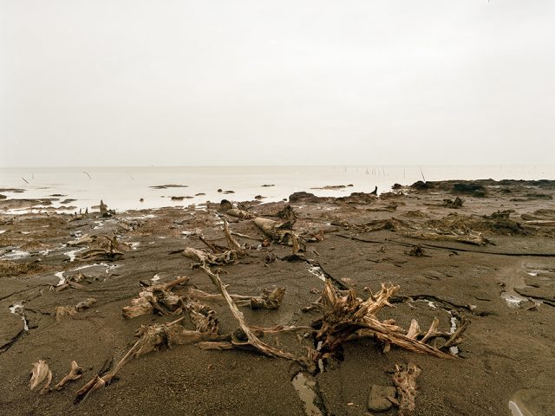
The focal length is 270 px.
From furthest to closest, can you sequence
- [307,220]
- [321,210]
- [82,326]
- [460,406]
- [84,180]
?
[84,180] > [321,210] > [307,220] > [82,326] > [460,406]

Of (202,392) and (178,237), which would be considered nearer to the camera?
(202,392)

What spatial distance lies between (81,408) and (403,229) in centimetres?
1122

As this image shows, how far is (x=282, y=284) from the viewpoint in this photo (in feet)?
21.1

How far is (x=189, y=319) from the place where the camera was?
489 centimetres

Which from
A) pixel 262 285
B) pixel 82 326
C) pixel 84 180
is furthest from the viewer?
pixel 84 180

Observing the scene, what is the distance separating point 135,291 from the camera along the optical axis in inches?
241

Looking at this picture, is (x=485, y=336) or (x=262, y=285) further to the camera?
(x=262, y=285)

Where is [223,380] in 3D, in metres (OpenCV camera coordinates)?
(-0.68, 2.18, 3.46)

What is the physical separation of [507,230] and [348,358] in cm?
1022

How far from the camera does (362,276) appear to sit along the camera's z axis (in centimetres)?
693

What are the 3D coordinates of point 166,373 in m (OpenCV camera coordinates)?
(-1.45, 2.16, 3.57)

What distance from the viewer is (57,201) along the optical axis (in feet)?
83.6

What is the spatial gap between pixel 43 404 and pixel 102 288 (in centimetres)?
348

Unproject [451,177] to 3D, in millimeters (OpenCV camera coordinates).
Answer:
(39880, -7061, 63031)

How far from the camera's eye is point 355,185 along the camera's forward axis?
42125 mm

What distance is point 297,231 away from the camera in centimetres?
1187

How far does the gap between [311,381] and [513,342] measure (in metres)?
3.07

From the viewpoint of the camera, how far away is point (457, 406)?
9.79ft

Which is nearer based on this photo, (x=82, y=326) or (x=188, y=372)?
(x=188, y=372)

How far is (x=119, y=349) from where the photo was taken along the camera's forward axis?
4066mm

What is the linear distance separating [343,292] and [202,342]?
9.37 ft

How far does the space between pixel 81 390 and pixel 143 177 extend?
261 ft
